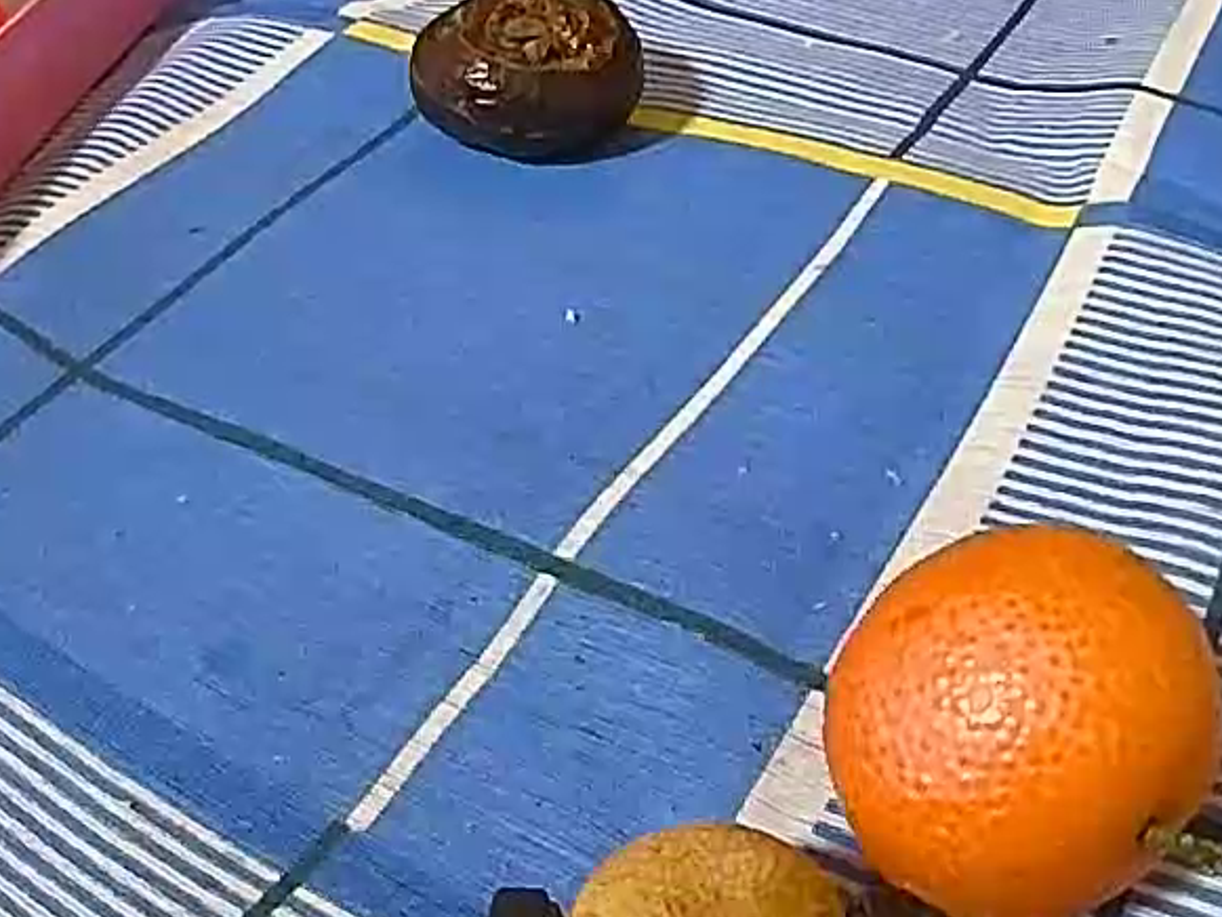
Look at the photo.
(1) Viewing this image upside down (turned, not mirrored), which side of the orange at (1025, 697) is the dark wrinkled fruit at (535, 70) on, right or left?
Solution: right
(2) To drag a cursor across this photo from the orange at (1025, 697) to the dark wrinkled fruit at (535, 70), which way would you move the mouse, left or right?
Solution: left
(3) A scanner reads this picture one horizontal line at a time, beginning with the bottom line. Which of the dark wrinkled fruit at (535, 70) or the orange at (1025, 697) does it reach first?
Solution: the orange
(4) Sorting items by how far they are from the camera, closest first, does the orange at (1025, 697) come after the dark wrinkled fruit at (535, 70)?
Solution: no
